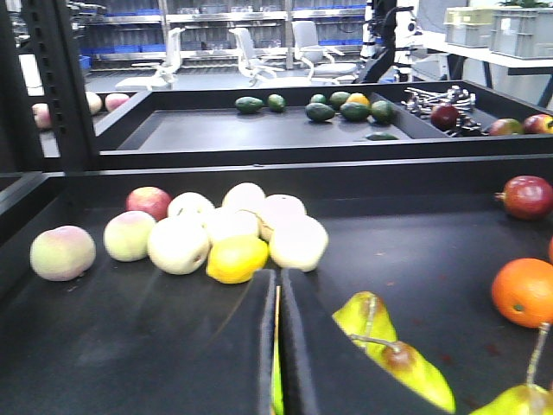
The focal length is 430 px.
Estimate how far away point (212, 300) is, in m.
0.57
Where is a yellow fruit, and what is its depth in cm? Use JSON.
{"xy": [235, 257], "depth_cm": 57.5}
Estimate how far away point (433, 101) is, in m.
1.47
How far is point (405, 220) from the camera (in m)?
0.76
